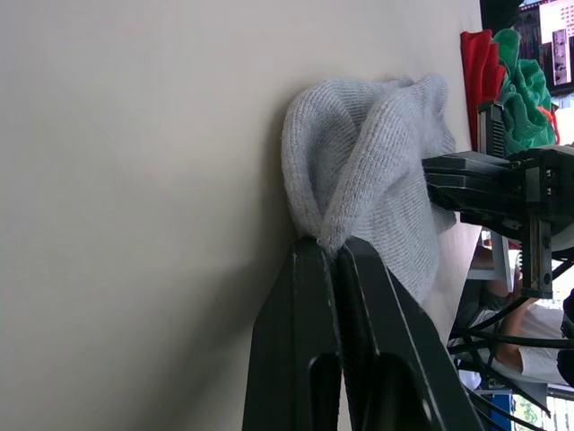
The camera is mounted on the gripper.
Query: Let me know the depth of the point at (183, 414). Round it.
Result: Its depth is about 7 cm.
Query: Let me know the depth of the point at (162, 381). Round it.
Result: Its depth is about 7 cm.
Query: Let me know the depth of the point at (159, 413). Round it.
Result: Its depth is about 7 cm.
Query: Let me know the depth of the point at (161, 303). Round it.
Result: Its depth is about 7 cm.
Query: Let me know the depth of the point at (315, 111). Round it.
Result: Its depth is about 10 cm.
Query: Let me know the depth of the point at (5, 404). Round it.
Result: Its depth is about 5 cm.
